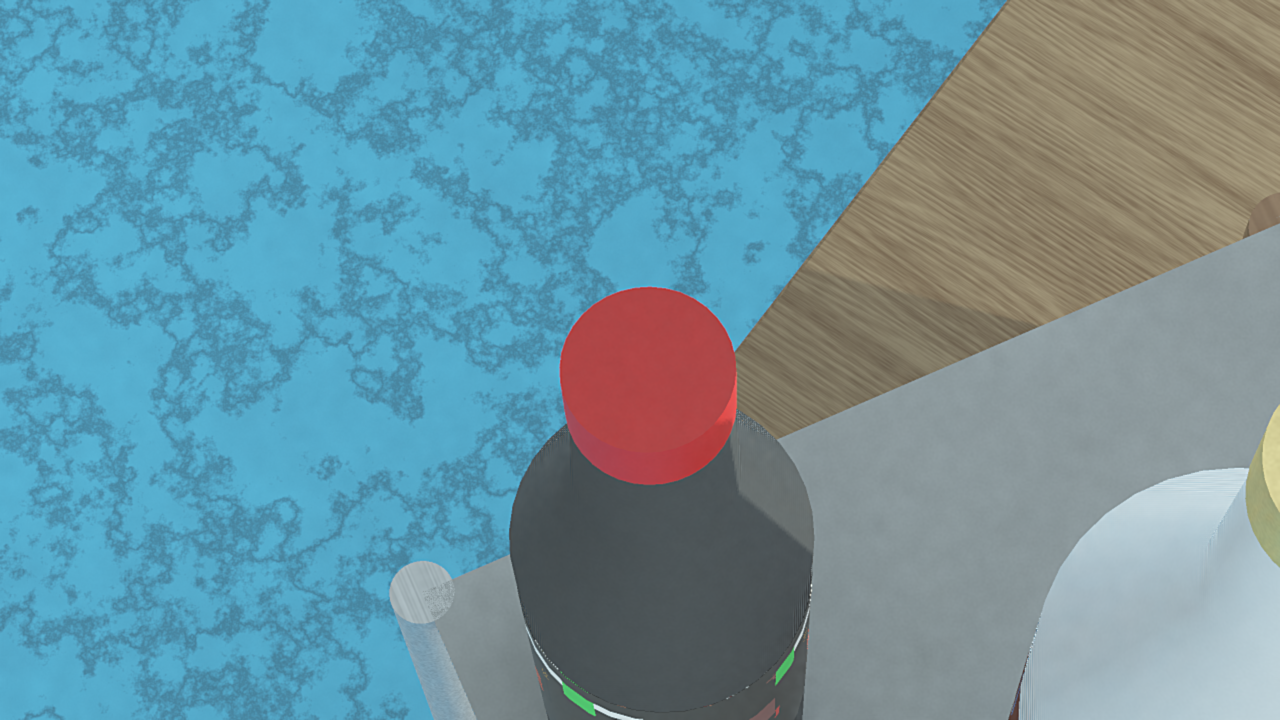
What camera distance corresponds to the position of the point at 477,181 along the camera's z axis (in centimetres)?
246.7

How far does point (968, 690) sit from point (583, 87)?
5.774 ft

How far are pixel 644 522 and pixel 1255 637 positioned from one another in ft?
0.39

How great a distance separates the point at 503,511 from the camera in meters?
2.37

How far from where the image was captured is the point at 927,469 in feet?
2.56

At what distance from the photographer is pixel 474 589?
0.77 m

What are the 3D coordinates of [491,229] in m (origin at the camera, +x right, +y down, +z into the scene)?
(-0.113, -0.099, 2.453)

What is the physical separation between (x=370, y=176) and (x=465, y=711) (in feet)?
5.39

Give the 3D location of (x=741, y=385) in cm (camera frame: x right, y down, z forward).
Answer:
(4.6, 1.1, 144.8)

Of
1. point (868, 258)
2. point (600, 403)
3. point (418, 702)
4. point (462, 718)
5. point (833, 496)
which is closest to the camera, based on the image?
point (600, 403)

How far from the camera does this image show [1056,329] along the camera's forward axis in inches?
31.18

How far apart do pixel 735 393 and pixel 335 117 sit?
6.448 feet

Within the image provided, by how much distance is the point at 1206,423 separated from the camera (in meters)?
0.78

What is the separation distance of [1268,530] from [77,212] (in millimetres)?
2072

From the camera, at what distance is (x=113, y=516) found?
2.38 m

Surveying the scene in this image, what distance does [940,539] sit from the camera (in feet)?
2.54

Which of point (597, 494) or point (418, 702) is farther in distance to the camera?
point (418, 702)

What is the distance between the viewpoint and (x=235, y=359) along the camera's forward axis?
7.947 feet

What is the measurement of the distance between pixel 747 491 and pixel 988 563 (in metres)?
0.19

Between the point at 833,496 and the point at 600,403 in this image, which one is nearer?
the point at 600,403

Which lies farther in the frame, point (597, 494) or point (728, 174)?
point (728, 174)

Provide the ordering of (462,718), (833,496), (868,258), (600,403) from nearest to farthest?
1. (600,403)
2. (833,496)
3. (462,718)
4. (868,258)

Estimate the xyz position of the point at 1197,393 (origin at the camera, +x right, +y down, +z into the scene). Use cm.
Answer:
(13.6, 0.8, 78.5)
